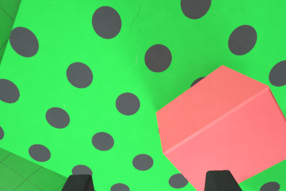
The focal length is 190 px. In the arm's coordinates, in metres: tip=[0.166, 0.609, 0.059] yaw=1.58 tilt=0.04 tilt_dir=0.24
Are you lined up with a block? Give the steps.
Block: at (224, 128)
Going straight down, the gripper lands at: (145, 116)
Error right in the picture: about 0.047 m
Error up in the picture: about 0.022 m (measured parallel to the ground, though from here the point appears below the landing spot)
Picture right, in the arm's axes = (cos(yaw), sin(yaw)) = (cos(1.58), sin(1.58)) = (-0.009, 1.000)
Picture up, in the arm's axes = (-sin(yaw), cos(yaw)) = (-1.000, -0.009)
Move = error right * picture right + error up * picture up = 0.047 * (-0.009, 1.000) + 0.022 * (-1.000, -0.009) = (-0.022, 0.047) m
New position = tip + move = (0.166, 0.609) + (-0.022, 0.047) = (0.144, 0.656) m
Length of the move = sqrt((-0.022)^2 + 0.047^2) = 0.052 m
Lined up (within 0.02 m)? 0.052 >= 0.02, so no
